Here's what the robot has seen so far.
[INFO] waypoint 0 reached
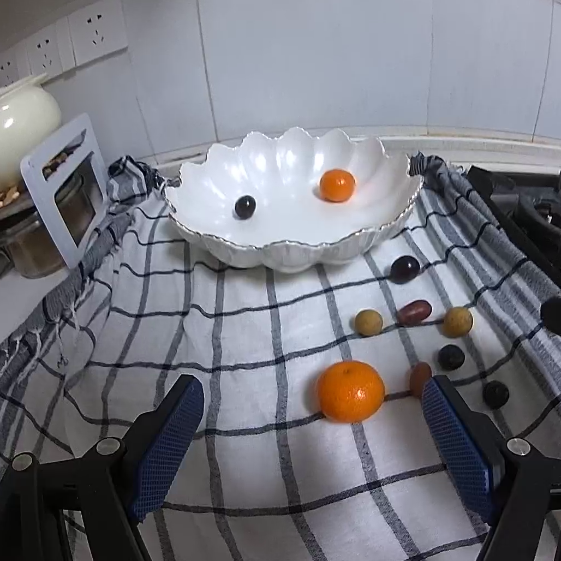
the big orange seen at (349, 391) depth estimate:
20.9 centimeters
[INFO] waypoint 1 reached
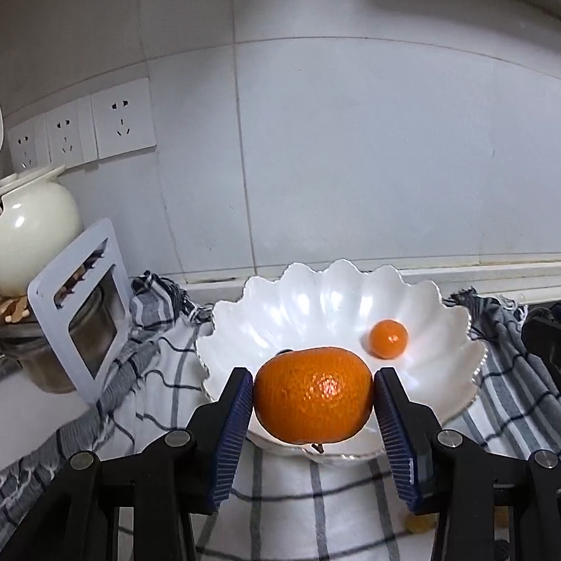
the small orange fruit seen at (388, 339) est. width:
4.6 centimeters
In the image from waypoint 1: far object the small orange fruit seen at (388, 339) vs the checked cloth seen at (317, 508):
the small orange fruit
